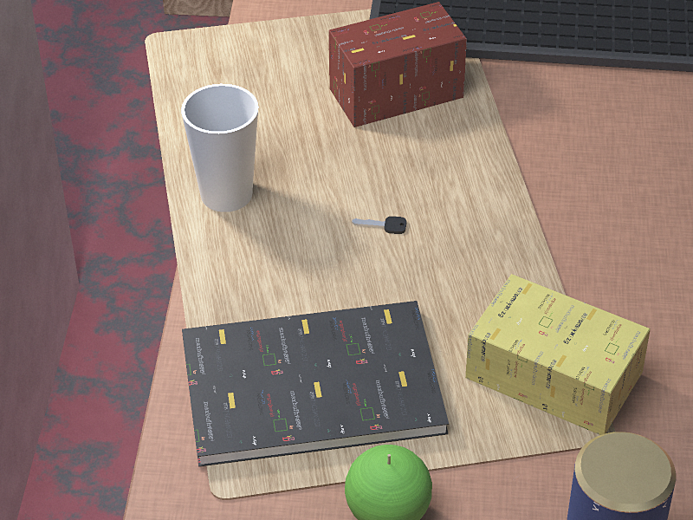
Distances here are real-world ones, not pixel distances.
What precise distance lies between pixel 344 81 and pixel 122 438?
0.92 metres

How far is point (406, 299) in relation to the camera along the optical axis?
151.0 centimetres

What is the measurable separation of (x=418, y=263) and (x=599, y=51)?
0.35 m

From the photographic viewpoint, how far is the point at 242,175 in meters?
1.56

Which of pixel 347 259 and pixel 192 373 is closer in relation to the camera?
pixel 192 373

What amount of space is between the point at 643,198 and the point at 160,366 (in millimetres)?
489

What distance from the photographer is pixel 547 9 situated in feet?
5.85

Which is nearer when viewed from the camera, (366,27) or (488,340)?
(488,340)

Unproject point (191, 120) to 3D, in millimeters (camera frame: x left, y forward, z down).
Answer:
(143, 1557, -129)

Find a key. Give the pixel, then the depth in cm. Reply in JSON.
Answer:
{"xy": [388, 224], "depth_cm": 157.3}

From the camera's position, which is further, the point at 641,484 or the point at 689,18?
the point at 689,18

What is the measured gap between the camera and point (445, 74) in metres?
1.68

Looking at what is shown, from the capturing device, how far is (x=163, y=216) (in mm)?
2737

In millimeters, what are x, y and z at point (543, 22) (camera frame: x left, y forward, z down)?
(-206, 1767, -248)

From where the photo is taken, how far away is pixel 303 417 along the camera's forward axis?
1397 mm

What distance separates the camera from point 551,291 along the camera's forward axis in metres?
1.44

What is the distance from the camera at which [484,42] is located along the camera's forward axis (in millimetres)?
1749

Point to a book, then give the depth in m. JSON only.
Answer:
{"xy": [312, 383], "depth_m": 1.423}

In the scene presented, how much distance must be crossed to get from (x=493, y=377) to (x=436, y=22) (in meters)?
0.42
